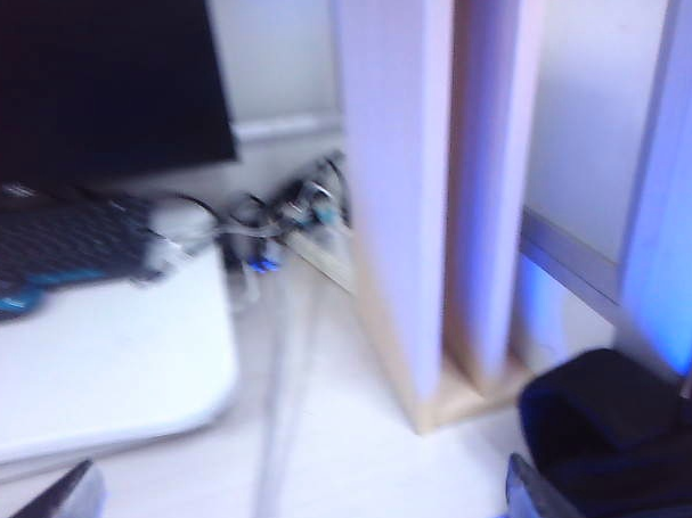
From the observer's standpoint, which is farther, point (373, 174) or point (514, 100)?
point (373, 174)

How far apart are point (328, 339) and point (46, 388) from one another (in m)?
0.28

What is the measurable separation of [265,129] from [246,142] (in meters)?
0.04

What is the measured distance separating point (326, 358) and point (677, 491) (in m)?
0.34

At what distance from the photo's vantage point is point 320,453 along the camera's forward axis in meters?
0.45

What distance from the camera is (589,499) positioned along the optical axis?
0.32 metres

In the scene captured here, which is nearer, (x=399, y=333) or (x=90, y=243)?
(x=399, y=333)

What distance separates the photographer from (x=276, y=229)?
770 mm

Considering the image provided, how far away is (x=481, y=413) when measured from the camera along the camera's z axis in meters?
0.47

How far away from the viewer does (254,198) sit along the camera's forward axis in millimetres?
850

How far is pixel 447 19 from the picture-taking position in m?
0.29

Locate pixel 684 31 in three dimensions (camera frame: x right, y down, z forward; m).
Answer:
(0.176, -0.119, 0.267)

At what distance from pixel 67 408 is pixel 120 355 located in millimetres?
68

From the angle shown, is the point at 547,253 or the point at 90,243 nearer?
the point at 547,253

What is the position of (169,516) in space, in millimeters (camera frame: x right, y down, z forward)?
(-138, 202, 410)

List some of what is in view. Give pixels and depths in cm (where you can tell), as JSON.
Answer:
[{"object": "dark fabric mass", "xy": [617, 443], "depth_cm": 30.2}, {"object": "pale wooden panel", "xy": [441, 195], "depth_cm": 35.2}, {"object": "cables", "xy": [275, 221]}]

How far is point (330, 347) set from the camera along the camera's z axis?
576mm

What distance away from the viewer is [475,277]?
416 millimetres
